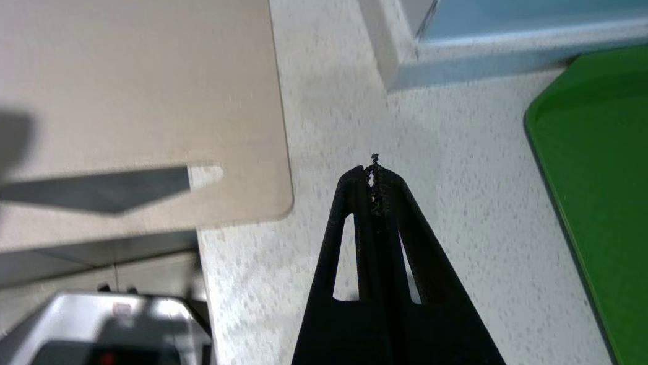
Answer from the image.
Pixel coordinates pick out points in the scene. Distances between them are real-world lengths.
What's the distance between point (275, 241) and point (187, 35)?
about 17.9 centimetres
What's the distance between point (226, 13) and point (565, 102)?
about 30.1 centimetres
depth from camera for point (226, 13)
about 33.2 centimetres
